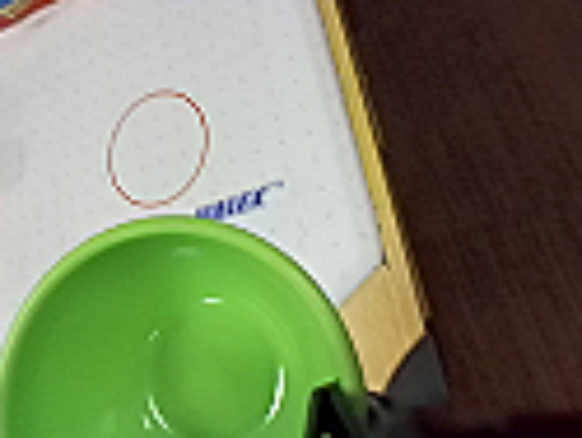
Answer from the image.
(1) Can you estimate how far the spot at pixel <528, 25> is from the spot at pixel <244, 342>? Measure in cm.
Solution: 114 cm.
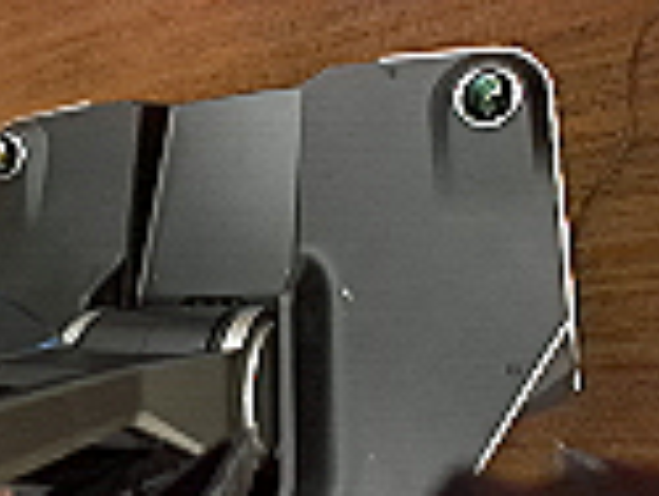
(2) Can you estimate how far the spot at pixel <123, 387> is from the spot at pixel <108, 298>? Measure in cm.
Solution: 27 cm.
